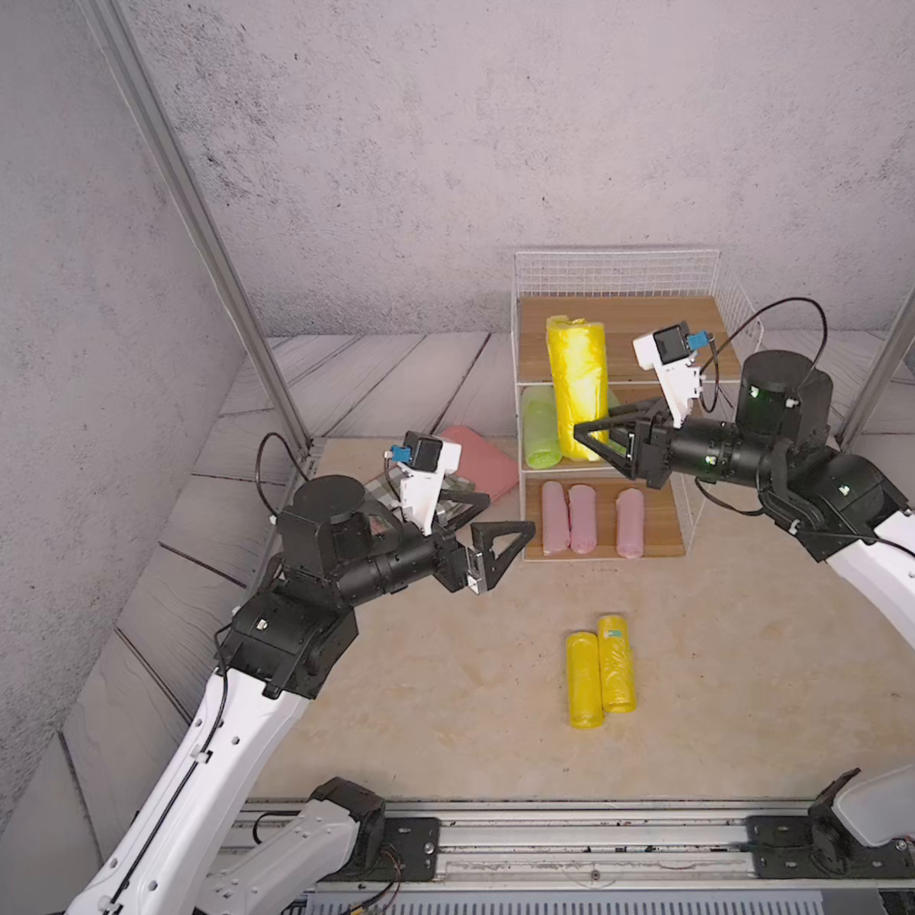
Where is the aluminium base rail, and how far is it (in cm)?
(666, 851), 75.8 cm
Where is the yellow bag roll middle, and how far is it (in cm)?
(584, 678), 85.6 cm
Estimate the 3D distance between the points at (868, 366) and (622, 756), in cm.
87.0
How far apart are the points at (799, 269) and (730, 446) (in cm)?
62.6
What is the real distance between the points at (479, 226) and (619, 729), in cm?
81.3
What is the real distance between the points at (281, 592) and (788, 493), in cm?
43.9
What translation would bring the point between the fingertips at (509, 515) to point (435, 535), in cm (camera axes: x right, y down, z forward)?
-6.3, 1.4, -8.6
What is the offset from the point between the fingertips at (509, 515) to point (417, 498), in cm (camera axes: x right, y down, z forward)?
-8.2, -2.0, -8.0
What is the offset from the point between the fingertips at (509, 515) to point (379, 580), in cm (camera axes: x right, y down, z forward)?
-11.2, 5.4, -9.9
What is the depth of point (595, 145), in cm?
84.7
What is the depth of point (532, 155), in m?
0.86
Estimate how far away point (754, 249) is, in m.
0.96
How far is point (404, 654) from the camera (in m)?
0.93
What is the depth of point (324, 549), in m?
0.45
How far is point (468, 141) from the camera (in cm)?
84.0
